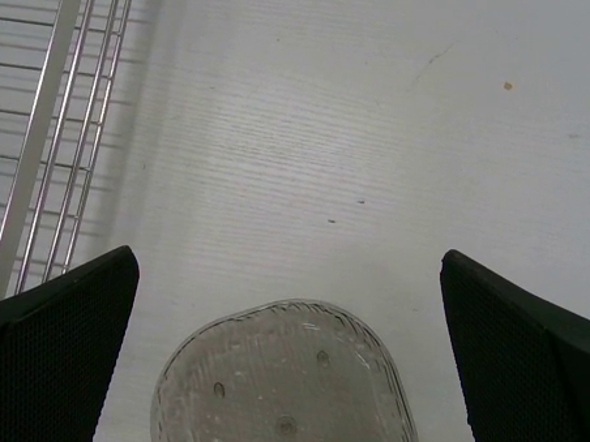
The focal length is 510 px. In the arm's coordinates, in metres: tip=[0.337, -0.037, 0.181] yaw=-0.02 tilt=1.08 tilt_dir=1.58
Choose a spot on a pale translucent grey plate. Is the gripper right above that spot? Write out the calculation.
Pale translucent grey plate: at (281, 412)
Going straight down, the gripper lands at: (315, 284)
Offset right in the image ≈ -0.020 m
Offset up in the image ≈ -0.076 m
Image right, in the arm's axes = (cos(yaw), sin(yaw)) = (cos(-0.02), sin(-0.02)) = (1.000, -0.020)
Image up, in the arm's axes = (-sin(yaw), cos(yaw)) = (0.020, 1.000)
Move = offset right × image right + offset up × image up = -0.020 × (1.000, -0.020) + (-0.076) × (0.020, 1.000) = (-0.022, -0.076) m
New position = tip + move = (0.337, -0.037) + (-0.022, -0.076) = (0.315, -0.113) m
Length of the move = √((-0.022)² + (-0.076)²) = 0.079 m
Lined up (within 0.02 m)? 0.079 ≥ 0.02, so no
